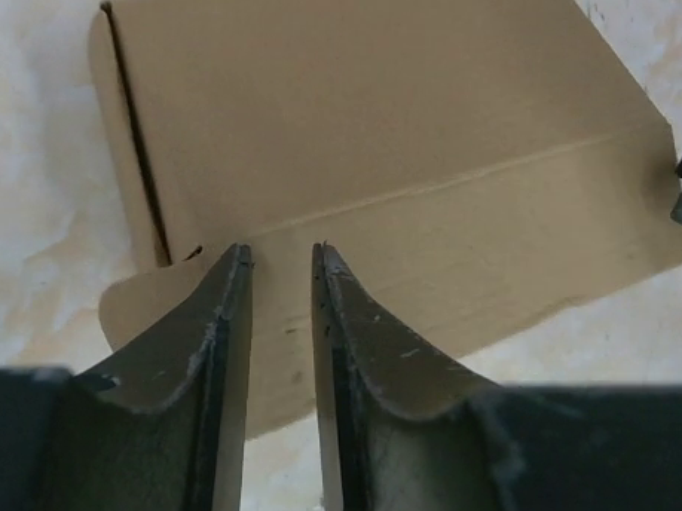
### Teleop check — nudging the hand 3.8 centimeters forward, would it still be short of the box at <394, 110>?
Yes

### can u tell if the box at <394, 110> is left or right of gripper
Right, judging by the image.

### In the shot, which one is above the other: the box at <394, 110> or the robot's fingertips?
In the shot, the box at <394, 110> is above the robot's fingertips.

